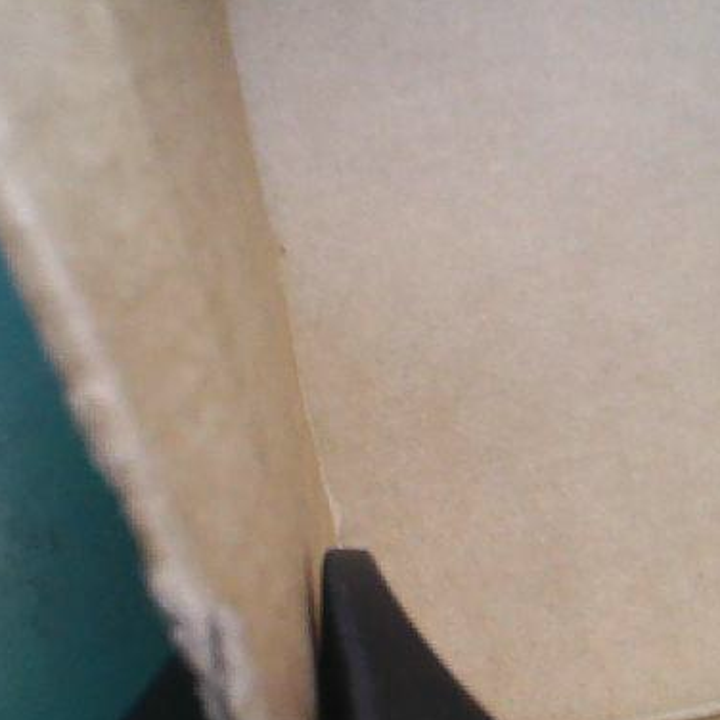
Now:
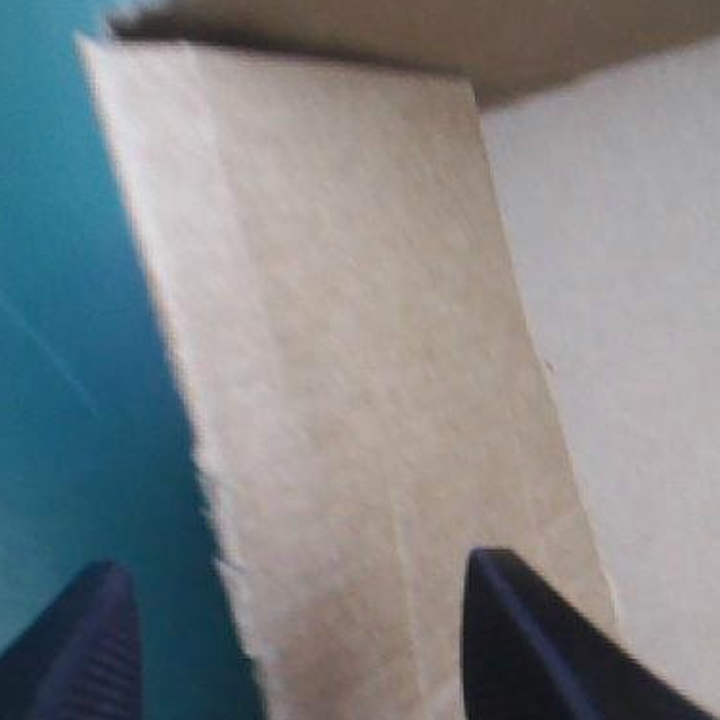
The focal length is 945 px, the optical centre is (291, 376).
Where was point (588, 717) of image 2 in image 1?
on the gripper
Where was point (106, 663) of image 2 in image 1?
on the gripper
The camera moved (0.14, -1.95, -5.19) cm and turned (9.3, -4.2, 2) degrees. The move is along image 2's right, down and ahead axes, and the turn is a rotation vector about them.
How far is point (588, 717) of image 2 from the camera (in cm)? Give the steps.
Same point in image 1: it moves with the camera, so can't triangulate
Estimated depth ~ 8.0 cm
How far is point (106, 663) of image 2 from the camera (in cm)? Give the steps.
Same point in image 1: it moves with the camera, so can't triangulate
Estimated depth ~ 9.9 cm
